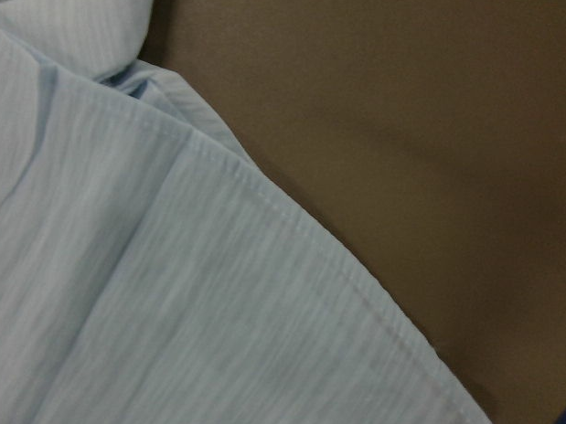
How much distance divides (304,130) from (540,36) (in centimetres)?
8.7

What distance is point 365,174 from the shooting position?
0.509ft

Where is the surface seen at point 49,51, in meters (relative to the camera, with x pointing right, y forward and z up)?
(-0.096, 0.172, 0.066)

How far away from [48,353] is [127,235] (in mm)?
62

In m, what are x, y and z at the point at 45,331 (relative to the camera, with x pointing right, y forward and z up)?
(-0.099, 0.175, -0.050)

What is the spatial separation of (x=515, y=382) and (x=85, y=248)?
169mm

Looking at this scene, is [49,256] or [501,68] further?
[49,256]

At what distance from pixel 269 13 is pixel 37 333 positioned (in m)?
0.159

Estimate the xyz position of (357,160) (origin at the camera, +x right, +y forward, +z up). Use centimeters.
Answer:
(2.8, 15.5, 1.9)

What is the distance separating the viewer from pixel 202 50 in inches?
6.45

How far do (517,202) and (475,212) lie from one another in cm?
1.4

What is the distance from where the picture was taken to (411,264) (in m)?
0.153

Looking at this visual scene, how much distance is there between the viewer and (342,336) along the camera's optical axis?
155mm

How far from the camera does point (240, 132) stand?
0.532 feet

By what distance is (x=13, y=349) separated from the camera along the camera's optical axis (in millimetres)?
177

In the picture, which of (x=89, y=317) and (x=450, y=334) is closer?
(x=450, y=334)

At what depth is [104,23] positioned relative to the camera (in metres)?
0.168

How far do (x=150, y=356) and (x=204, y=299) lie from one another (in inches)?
1.30

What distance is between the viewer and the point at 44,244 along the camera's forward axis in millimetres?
173

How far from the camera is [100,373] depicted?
17.2 centimetres
